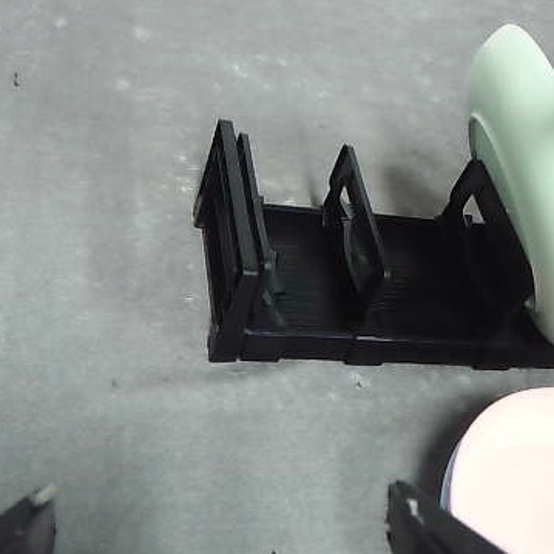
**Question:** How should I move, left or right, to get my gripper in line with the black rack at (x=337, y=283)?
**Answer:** Right, I think.

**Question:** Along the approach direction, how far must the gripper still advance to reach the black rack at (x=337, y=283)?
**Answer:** About 12.9 inches, forward only.

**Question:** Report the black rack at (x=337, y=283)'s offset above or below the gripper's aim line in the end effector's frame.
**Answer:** It's 2.1 inches down.

